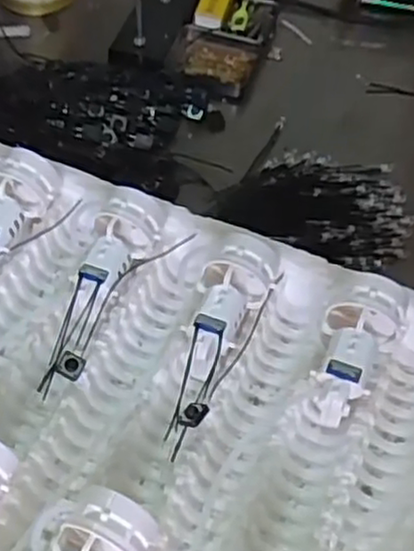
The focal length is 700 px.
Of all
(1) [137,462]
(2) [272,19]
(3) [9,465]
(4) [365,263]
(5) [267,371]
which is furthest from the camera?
(2) [272,19]

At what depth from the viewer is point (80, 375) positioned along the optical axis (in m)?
0.340

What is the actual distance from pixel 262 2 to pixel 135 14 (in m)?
0.127

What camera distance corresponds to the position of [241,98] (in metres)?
0.518

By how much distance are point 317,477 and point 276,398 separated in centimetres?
4.6

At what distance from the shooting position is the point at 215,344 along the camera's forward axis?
34.2 centimetres

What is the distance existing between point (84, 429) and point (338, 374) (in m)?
0.125

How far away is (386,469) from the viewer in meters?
0.346

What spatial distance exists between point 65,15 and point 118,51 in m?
0.084

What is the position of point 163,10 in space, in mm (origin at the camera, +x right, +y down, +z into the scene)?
(-33, -196, 541)

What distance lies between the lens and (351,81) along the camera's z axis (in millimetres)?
642

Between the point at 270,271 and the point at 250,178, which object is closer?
the point at 270,271

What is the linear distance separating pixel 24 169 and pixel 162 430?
0.516 feet

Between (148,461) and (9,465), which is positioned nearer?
(9,465)

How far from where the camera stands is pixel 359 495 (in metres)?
0.334

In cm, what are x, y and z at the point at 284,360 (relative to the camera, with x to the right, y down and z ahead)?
(4.1, 4.6, 37.9)

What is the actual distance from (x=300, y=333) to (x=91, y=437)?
0.129m

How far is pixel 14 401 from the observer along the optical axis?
1.124ft

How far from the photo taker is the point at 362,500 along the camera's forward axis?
0.334 meters

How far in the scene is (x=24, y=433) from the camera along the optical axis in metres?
0.337

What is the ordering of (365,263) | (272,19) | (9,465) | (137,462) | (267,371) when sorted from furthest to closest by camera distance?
(272,19) > (365,263) > (267,371) > (137,462) > (9,465)

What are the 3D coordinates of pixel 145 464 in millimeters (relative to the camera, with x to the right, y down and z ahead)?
(-30, 92, 333)

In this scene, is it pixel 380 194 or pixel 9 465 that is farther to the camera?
pixel 380 194
